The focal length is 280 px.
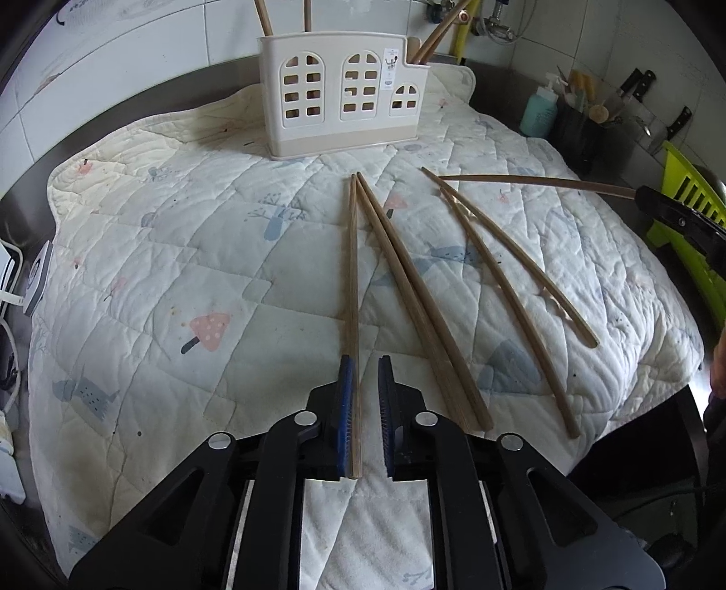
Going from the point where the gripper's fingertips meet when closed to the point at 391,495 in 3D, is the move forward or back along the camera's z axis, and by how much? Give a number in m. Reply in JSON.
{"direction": "back", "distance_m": 0.021}

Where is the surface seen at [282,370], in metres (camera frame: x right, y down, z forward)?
(-0.045, 0.042, 0.143)

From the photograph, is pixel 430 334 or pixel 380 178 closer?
pixel 430 334

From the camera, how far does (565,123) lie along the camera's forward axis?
0.368 m

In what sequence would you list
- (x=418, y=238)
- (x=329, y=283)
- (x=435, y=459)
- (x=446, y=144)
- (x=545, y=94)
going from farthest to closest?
(x=545, y=94) → (x=446, y=144) → (x=418, y=238) → (x=329, y=283) → (x=435, y=459)

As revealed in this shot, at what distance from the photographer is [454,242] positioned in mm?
210

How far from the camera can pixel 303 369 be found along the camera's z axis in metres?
0.145

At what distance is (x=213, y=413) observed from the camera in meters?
0.124

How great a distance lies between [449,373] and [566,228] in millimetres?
227

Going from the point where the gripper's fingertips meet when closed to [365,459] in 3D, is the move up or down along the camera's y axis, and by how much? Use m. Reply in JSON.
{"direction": "down", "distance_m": 0.047}

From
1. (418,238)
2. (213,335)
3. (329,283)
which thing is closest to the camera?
(213,335)

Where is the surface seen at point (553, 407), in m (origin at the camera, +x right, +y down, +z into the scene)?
(0.118, 0.072, 0.136)

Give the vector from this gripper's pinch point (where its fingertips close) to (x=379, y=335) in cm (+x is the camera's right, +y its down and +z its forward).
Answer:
(0.8, -1.0, 3.0)

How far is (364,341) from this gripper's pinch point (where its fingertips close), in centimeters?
2.8

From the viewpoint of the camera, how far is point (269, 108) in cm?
22.6

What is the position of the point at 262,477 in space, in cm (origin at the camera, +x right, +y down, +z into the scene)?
(-2.4, 4.3, 5.2)

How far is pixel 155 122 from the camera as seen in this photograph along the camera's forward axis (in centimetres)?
23.8

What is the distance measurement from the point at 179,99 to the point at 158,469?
40.9 cm

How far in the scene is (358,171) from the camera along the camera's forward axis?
0.261 meters

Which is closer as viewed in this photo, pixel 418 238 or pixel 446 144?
pixel 418 238

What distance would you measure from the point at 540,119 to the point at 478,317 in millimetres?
514

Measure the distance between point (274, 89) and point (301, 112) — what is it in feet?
0.130

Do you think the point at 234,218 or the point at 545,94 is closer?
the point at 234,218

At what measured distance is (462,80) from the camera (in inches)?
16.22

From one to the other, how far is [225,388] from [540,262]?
9.93 inches

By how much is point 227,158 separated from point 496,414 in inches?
14.09

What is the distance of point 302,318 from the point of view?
0.534 feet
